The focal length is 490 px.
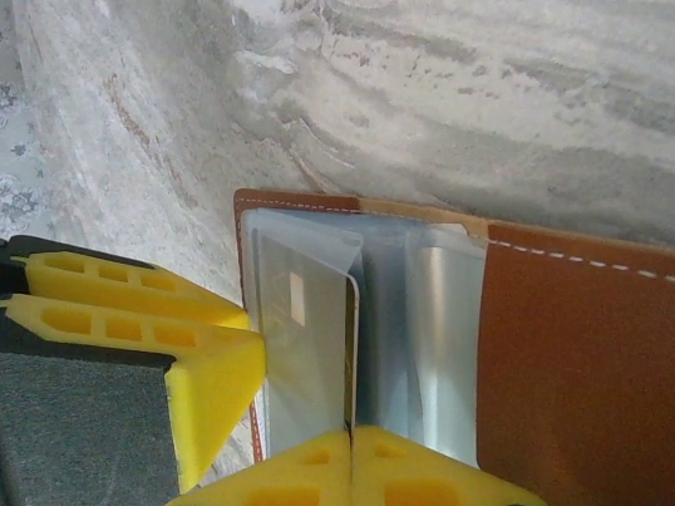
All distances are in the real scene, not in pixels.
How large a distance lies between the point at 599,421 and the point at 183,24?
0.17 m

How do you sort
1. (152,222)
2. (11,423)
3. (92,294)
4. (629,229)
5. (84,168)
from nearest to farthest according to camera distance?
(629,229)
(11,423)
(92,294)
(152,222)
(84,168)

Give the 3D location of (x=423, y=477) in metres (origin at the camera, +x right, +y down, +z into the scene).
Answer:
(0.013, 0.033, 0.070)

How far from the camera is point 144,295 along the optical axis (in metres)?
0.14

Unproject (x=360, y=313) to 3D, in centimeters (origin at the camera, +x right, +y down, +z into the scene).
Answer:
(0.5, 1.2, 9.8)

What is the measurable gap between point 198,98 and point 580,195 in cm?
14.1

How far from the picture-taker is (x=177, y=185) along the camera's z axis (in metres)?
0.21

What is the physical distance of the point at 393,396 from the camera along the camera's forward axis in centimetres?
9.8

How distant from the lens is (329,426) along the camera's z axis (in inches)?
4.38

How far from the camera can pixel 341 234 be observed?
10.2 centimetres

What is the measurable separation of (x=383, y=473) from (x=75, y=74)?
33.7 cm

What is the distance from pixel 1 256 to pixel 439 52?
0.380 ft

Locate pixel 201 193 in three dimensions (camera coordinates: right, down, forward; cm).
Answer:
(-5.2, -2.3, 19.0)

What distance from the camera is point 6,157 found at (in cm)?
54.7

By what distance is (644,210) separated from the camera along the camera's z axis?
0.216ft

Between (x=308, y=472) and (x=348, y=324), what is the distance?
0.107 ft

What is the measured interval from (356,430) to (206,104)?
0.13 meters

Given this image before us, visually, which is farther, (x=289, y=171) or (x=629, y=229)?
(x=289, y=171)

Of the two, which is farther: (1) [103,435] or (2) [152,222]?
(2) [152,222]

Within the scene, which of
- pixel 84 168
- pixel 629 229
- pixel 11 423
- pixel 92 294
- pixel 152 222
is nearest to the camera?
pixel 629 229

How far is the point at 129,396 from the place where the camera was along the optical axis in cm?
10.1

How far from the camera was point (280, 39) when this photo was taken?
12.8 cm

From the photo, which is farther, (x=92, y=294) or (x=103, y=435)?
(x=92, y=294)
